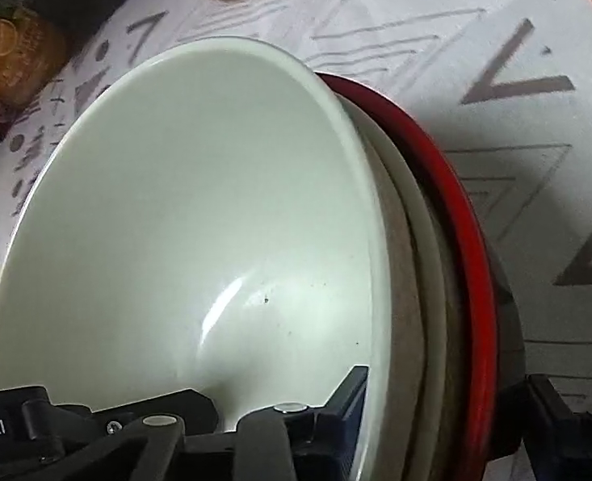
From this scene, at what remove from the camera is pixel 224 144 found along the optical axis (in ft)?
0.540

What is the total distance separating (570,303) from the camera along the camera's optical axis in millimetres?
191

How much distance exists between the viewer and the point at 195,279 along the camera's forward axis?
191 millimetres

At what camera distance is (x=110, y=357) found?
0.616ft

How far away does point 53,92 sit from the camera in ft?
1.572

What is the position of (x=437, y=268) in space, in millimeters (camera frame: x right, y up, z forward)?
(26, -5, 108)

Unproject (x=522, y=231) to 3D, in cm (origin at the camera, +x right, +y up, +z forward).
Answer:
(8.2, 0.3, 20.8)

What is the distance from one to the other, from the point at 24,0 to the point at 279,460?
0.565 meters

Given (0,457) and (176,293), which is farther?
(176,293)

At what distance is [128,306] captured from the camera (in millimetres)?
190

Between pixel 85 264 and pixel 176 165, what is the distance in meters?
0.044

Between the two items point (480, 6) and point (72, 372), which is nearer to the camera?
point (72, 372)

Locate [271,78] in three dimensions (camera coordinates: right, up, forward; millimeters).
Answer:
(-6, 36, 132)

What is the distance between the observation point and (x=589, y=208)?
0.641ft

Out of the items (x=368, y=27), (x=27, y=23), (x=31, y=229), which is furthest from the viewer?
(x=27, y=23)

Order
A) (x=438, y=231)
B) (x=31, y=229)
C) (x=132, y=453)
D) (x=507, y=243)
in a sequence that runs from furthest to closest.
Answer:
(x=507, y=243) → (x=31, y=229) → (x=438, y=231) → (x=132, y=453)

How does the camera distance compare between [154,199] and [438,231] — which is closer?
[438,231]

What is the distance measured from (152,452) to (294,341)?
92mm

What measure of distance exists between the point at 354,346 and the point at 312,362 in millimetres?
15

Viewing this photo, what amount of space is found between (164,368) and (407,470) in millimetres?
114

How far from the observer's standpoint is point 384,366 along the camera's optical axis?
0.302 feet

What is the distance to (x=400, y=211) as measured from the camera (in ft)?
0.358
